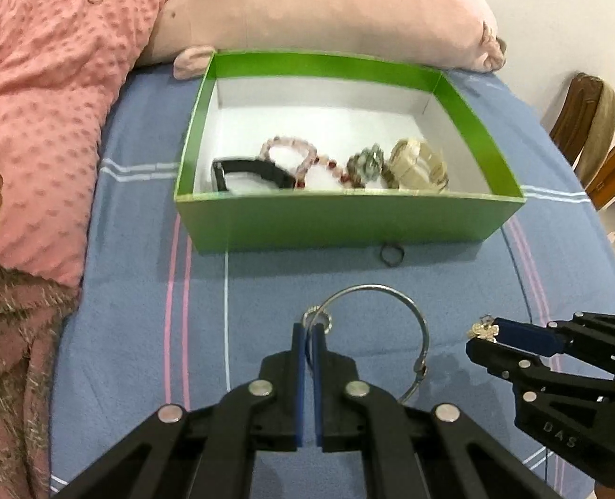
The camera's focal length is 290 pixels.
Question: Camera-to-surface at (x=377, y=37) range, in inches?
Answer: Estimated at 13.4 inches.

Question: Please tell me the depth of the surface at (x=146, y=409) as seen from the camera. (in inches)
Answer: The depth is 6.4 inches.

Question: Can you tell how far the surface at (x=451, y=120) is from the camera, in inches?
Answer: About 11.5 inches.

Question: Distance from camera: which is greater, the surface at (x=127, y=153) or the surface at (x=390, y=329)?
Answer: The surface at (x=127, y=153), I'd say.

